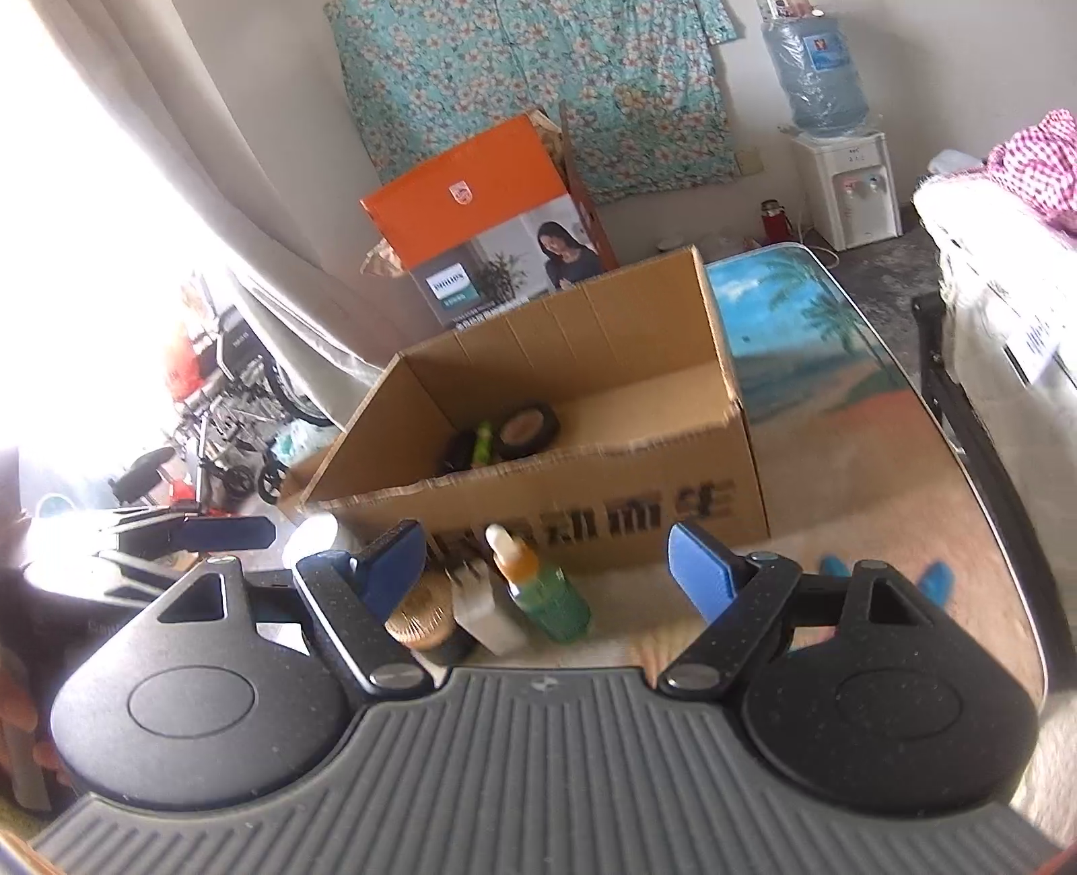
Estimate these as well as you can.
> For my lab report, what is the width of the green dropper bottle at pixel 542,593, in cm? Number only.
3.1
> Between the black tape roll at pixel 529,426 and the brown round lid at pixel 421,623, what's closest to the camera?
brown round lid
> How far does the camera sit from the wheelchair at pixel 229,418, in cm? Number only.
167.1
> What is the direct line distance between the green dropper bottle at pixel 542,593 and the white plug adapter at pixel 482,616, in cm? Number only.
4.6
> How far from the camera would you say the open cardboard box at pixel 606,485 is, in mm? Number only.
265
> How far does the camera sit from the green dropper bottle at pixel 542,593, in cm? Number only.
26.7
